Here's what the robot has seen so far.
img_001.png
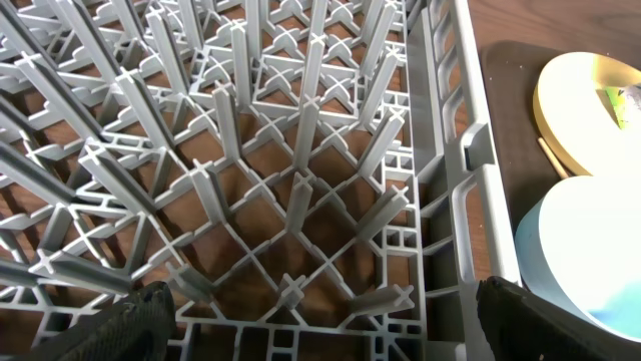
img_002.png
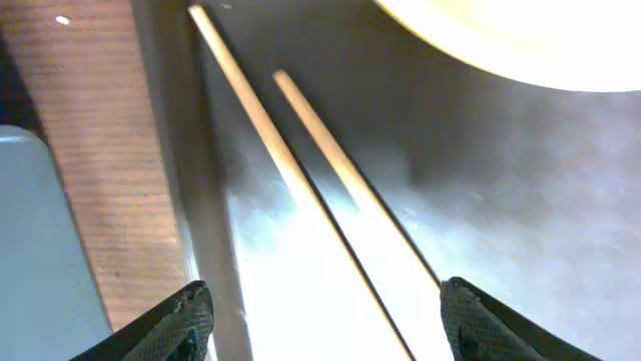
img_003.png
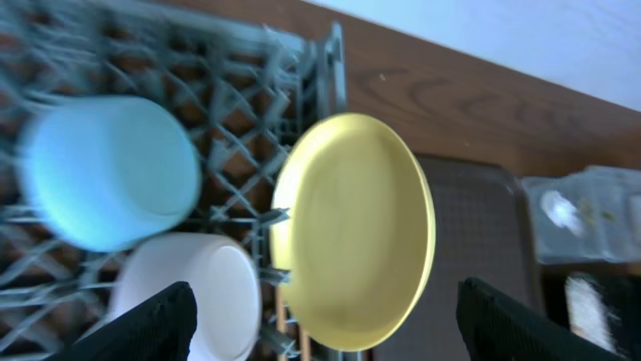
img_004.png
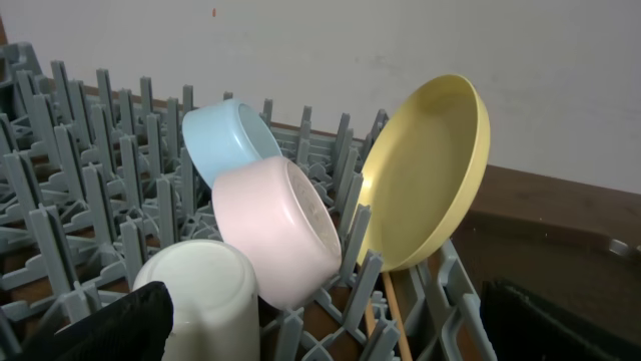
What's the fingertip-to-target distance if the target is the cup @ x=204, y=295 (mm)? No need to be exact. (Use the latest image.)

81 mm.

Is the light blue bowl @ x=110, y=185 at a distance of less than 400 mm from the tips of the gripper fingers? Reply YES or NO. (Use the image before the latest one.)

YES.

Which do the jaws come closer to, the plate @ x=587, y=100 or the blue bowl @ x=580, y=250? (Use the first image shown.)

The blue bowl.

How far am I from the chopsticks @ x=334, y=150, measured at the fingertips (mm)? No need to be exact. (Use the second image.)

54 mm.

